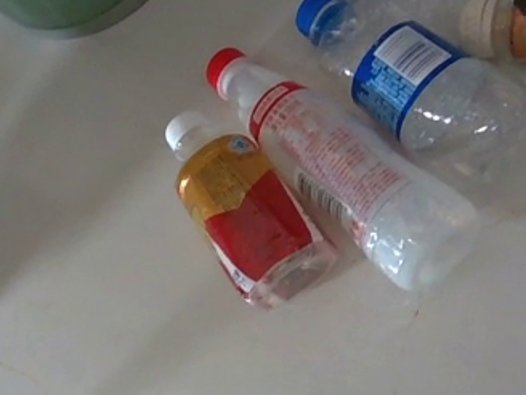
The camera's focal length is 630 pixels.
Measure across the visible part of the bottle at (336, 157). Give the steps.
Physical size ~ 5.1 cm
Edge pixels: (302, 195), (367, 126)
Size in pixels = sqrt((367 - 302)**2 + (195 - 126)**2) = 95 px
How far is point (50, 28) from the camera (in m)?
0.495
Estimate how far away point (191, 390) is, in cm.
40.3
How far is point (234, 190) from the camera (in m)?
0.355
